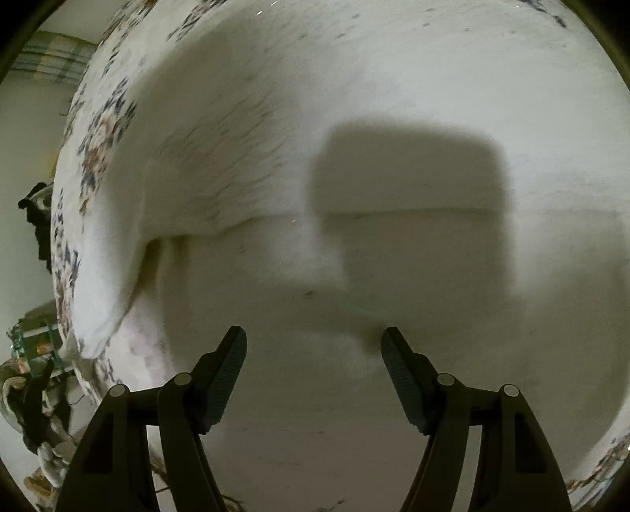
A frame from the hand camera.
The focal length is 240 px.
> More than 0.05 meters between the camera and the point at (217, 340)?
Yes
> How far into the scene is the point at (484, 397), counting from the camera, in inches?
2.3 inches
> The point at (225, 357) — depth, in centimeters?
8.8 centimeters
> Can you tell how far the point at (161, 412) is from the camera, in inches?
2.0 inches
